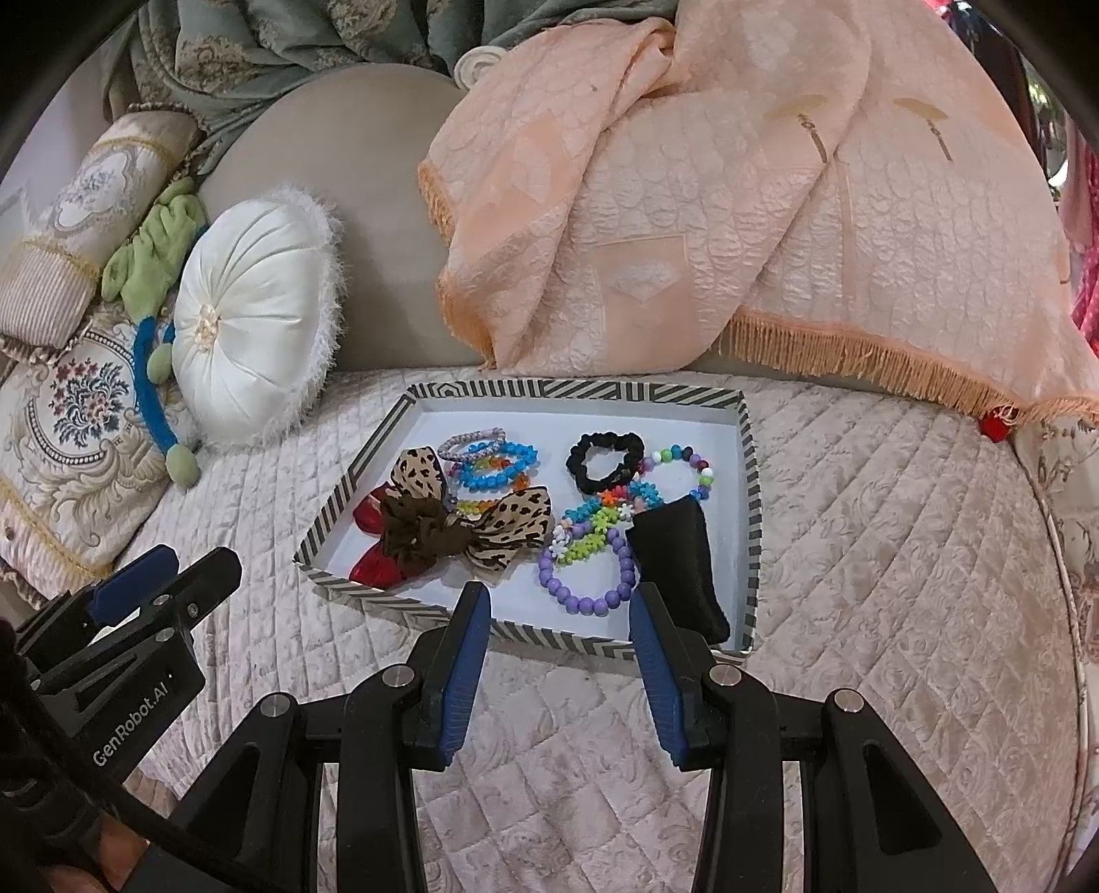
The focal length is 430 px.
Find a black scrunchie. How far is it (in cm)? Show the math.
Pixel: (631, 444)
Edges: (568, 470), (644, 448)
Apparent size = √((644 - 568)² + (470 - 448)²) = 79 px
Real size ≈ 6.2 cm
Distance = focal length · real size / apparent size = 430 · 6.2 / 79 = 33.7 cm
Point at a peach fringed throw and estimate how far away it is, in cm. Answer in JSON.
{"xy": [810, 187], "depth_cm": 24.4}
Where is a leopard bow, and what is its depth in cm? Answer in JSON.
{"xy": [406, 513], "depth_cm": 27.1}
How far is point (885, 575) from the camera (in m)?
0.23
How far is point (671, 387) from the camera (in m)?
0.35
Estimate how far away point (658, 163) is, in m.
0.30
